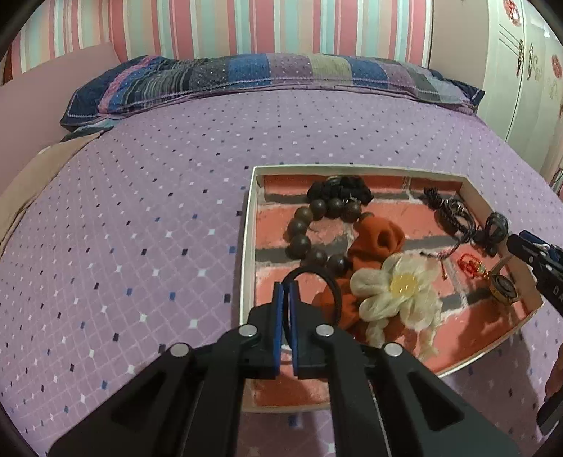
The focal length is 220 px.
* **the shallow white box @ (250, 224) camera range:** 20 centimetres
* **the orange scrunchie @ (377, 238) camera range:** 15 centimetres
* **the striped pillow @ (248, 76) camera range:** 69 centimetres
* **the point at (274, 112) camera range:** 50 centimetres
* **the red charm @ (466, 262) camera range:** 19 centimetres
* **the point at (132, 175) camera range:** 33 centimetres
